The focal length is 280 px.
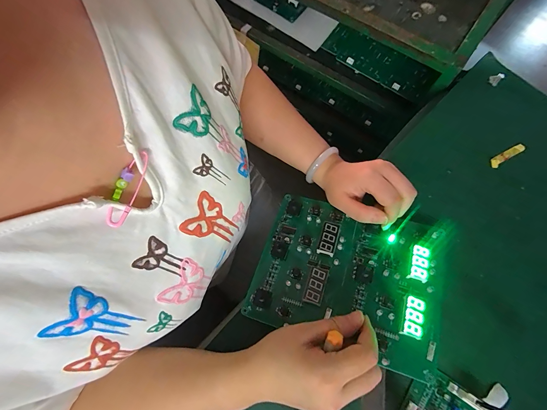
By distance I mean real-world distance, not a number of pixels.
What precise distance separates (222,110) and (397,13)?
361 millimetres

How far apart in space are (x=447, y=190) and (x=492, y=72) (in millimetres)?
202

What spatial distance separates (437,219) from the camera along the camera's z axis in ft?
1.14

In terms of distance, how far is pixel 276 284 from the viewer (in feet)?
1.08

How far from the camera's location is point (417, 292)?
302 mm

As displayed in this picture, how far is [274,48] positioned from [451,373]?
0.62m

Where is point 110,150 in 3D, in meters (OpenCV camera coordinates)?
(-0.110, -0.037, 0.187)

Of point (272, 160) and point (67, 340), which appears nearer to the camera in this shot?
point (67, 340)

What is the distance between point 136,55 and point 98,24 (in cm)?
2.4

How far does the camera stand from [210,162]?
9.64 inches

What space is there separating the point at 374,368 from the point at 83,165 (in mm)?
271

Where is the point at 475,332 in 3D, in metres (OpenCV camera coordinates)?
(0.231, 0.146, 0.318)

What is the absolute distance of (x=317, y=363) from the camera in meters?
0.23

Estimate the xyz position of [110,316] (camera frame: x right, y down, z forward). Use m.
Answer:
(-0.126, 0.086, 0.215)

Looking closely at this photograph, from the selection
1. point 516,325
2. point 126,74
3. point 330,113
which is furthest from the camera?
point 330,113

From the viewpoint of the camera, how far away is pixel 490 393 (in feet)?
0.97

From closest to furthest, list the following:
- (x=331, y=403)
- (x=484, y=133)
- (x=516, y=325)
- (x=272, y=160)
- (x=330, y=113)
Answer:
1. (x=331, y=403)
2. (x=516, y=325)
3. (x=484, y=133)
4. (x=272, y=160)
5. (x=330, y=113)

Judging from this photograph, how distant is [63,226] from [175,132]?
10.1 cm

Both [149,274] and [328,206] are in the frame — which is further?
[328,206]

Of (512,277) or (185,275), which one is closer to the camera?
(185,275)

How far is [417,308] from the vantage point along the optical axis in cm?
28.3

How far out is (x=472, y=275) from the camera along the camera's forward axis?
334 millimetres

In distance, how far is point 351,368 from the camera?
0.23m
